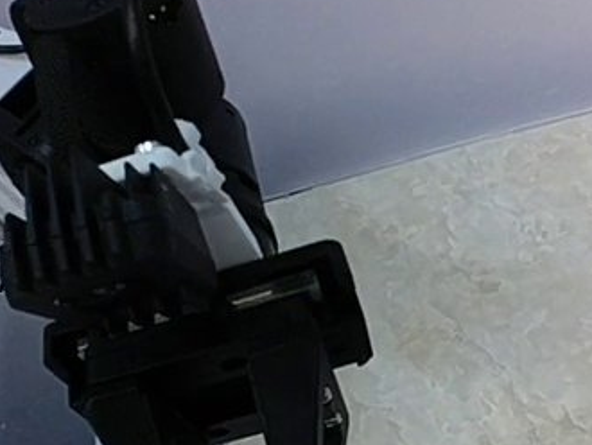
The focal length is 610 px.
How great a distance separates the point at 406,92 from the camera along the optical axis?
2.034 ft

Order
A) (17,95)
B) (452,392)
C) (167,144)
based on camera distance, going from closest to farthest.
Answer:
(167,144) → (17,95) → (452,392)

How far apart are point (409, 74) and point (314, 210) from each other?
17.0 centimetres

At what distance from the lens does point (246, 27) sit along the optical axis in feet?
1.830

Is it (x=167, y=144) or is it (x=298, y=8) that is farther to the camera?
(x=298, y=8)

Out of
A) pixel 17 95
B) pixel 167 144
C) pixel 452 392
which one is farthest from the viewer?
pixel 452 392

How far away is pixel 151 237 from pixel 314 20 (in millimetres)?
493

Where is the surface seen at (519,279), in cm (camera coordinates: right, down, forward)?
(18.5, 4.7, 48.5)

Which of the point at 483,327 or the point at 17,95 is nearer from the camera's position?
the point at 17,95

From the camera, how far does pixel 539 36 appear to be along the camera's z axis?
579 millimetres

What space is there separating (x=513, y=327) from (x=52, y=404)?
1.418 ft

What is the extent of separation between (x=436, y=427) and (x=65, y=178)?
382mm

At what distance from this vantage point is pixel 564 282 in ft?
1.534

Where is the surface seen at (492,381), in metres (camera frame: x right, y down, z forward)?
(0.146, 0.120, 0.433)

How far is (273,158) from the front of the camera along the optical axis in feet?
2.192

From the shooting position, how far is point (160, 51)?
0.631 feet

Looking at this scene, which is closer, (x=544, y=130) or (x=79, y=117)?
(x=79, y=117)

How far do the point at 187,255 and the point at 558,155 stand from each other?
0.526m

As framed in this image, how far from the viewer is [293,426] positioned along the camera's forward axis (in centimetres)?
15.7

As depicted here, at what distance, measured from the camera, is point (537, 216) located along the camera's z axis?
523 mm

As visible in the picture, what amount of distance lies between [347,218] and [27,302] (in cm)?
49.7

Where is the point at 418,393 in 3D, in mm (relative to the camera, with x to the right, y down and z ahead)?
(92, 131, 447)

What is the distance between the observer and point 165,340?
0.566 feet
